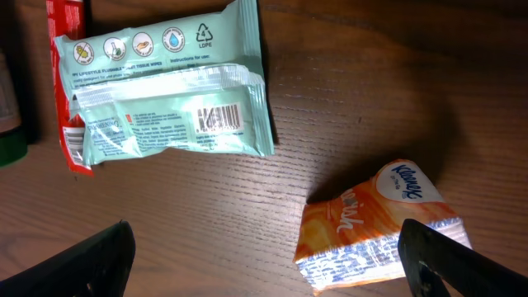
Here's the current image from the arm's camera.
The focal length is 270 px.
In the camera picture, the jaws need to travel toward the orange pocket tissue pack at (x=347, y=256) by going down.
In the camera picture, the jaws need to travel toward the wipes pack at (x=191, y=110) by going up.
In the camera picture, the jaws need to travel toward the barcode at (x=217, y=119) by going up.
The lateral offset of the wipes pack at (x=191, y=110) from the gripper fingertips is 0.040 meters left.
Relative to the gripper, the barcode at (x=217, y=119) is on the left.
Only counting the approach direction, the wipes pack at (x=191, y=110) is forward of the fingertip plane by 0.076 meters.
To grasp the orange pocket tissue pack at (x=347, y=256), the jaws have to slide right.
